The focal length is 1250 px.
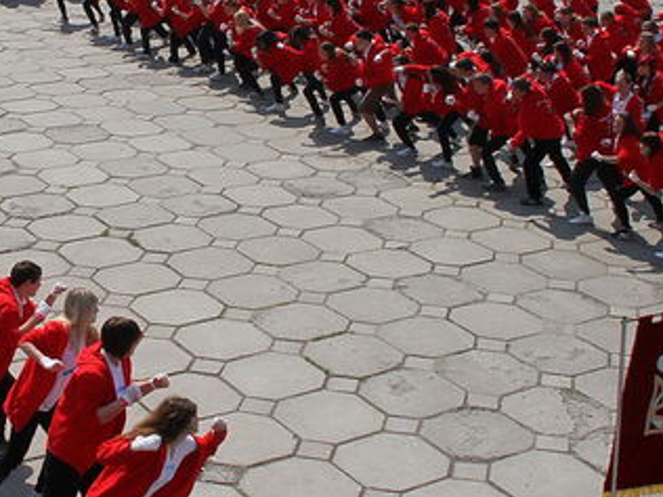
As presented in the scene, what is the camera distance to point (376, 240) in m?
11.4

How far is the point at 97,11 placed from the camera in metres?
19.5

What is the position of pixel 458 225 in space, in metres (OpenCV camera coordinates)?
(1.18, -0.22, 11.97)

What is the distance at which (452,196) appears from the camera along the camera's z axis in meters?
12.8

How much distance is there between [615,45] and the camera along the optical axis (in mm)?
15791

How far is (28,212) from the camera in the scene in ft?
37.5

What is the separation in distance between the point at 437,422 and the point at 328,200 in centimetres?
441

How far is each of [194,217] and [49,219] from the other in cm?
135

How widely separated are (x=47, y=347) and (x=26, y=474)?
3.52 ft

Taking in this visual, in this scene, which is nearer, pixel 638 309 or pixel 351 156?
pixel 638 309

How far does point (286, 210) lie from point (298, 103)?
161 inches

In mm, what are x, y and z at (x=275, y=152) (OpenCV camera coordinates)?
(-618, -1065, 13758)

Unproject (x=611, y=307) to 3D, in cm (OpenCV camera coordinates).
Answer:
(222, 46, 1037)

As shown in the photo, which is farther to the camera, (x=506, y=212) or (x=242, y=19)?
(x=242, y=19)

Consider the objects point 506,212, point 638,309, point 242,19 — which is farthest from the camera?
point 242,19

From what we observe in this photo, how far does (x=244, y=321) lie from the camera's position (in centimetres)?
957

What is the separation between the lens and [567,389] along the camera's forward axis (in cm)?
892

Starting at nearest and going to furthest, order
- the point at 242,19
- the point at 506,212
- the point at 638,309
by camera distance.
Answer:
the point at 638,309
the point at 506,212
the point at 242,19

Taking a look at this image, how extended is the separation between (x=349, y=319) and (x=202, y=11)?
775cm

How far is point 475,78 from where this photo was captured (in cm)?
1248

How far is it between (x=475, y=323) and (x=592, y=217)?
3020 mm

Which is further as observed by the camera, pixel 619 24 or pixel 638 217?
pixel 619 24

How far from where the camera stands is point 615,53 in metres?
15.6
